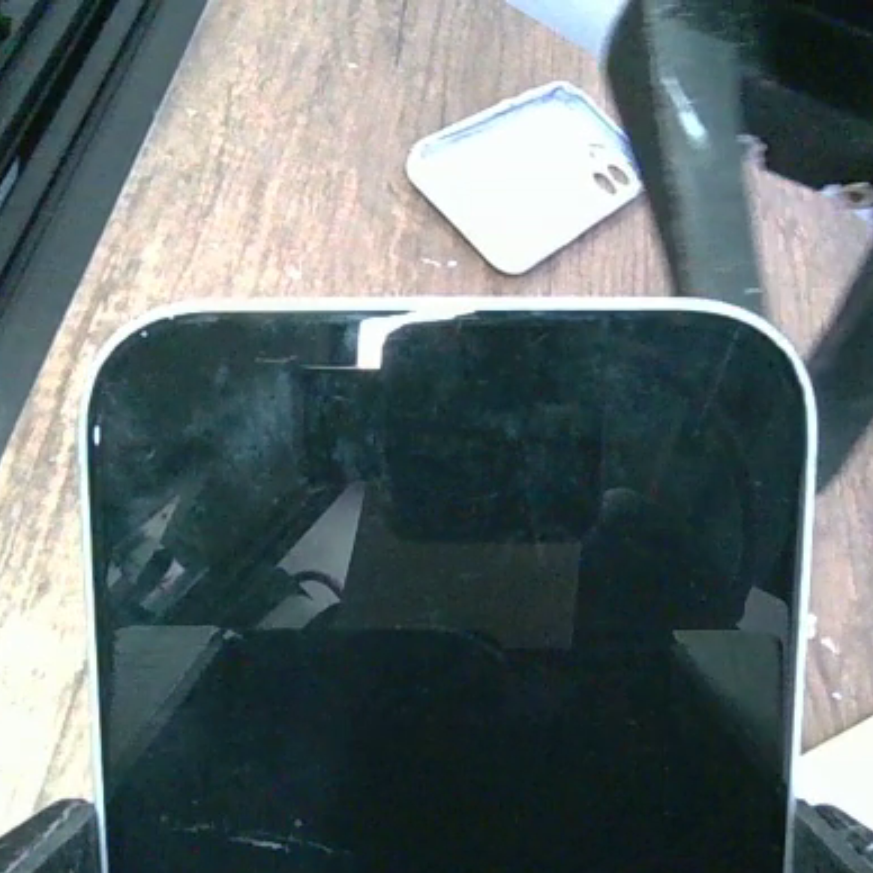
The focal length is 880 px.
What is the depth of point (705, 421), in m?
0.082
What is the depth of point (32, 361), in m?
0.278
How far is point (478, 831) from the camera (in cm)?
8.7
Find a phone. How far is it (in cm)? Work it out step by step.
Location: (451, 568)
Edge pixels: (97, 689), (799, 689)
Apparent span = 799 - 97 = 702 px
Physical span ≈ 6.8 cm
Distance = focal length * physical span / apparent span = 880 * 6.8 / 702 = 8.5 cm
